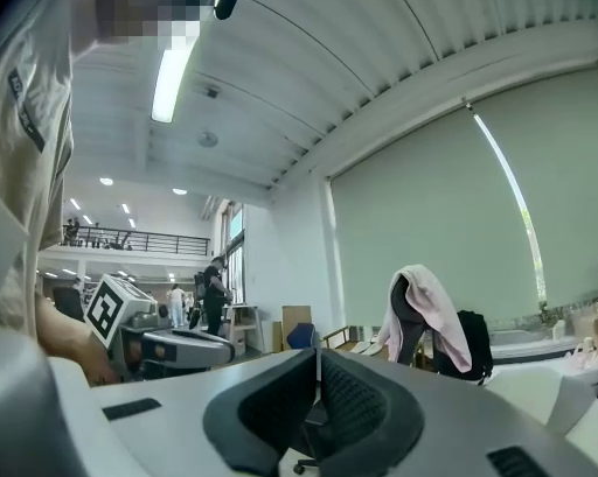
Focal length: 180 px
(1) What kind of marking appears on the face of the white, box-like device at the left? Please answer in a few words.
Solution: A black-and-white square fiducial marker
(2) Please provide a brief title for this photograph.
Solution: Gripper View of a Bright Workspace
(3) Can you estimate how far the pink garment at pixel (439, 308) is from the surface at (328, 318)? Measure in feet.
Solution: Just about 4.8 feet.
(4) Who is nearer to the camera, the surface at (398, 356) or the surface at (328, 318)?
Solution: That would be the surface at (398, 356).
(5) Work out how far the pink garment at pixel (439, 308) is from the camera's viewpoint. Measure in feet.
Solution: 1.4 feet or so.
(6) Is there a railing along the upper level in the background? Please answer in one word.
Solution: Yes
